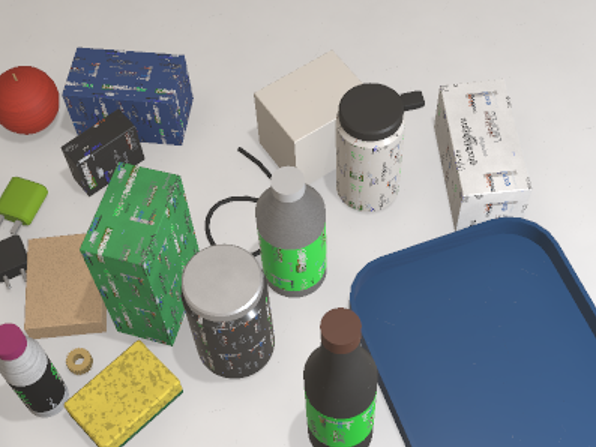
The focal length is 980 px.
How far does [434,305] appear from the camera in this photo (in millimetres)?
980

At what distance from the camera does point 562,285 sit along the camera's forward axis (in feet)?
3.235

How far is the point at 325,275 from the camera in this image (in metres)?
0.997

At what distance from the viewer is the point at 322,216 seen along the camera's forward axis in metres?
0.902

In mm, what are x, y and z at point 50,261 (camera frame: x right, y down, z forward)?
(-254, 39, 993)

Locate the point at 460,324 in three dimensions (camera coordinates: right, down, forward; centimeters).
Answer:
(15.6, 9.8, 96.8)

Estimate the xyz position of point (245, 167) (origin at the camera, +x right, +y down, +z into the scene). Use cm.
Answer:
(-5.7, -6.1, 107.6)

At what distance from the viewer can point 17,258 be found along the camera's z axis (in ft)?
3.298

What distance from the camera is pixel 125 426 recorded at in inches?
35.34

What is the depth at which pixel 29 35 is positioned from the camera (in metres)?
1.188

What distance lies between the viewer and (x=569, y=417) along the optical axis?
0.917 m

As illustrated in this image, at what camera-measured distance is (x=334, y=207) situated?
104.5 centimetres
